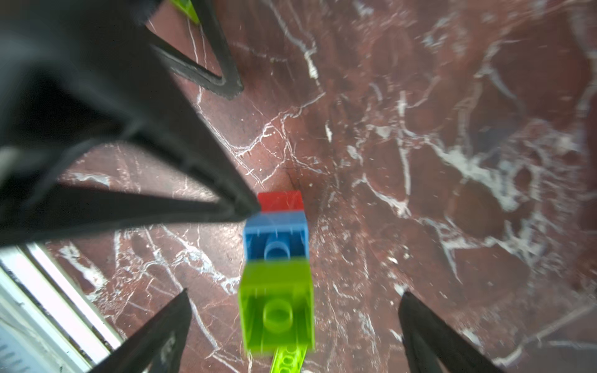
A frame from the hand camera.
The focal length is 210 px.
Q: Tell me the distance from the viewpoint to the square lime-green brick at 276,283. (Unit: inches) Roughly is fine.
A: Around 4 inches
